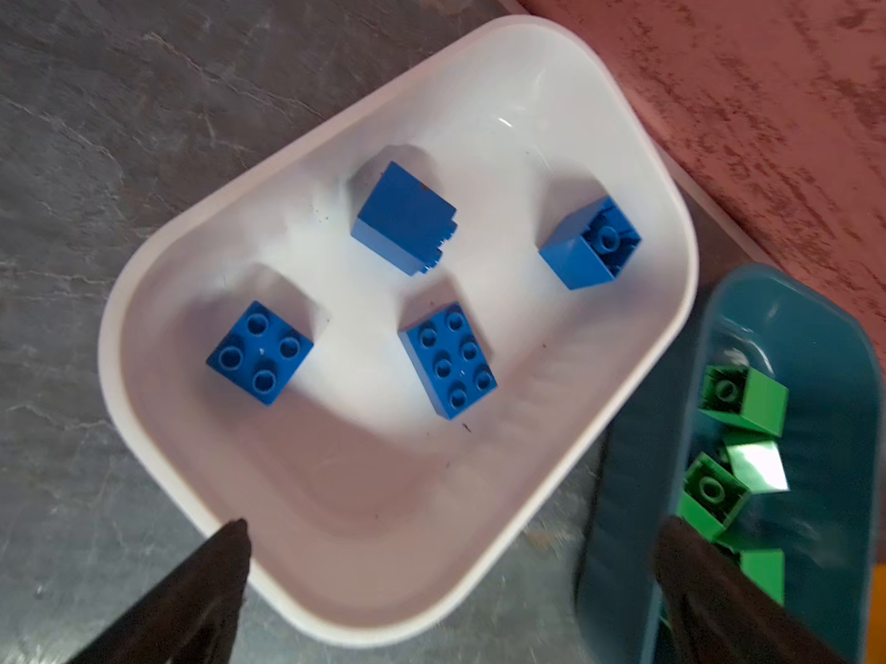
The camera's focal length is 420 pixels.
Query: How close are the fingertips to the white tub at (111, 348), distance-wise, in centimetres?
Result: 11.5 cm
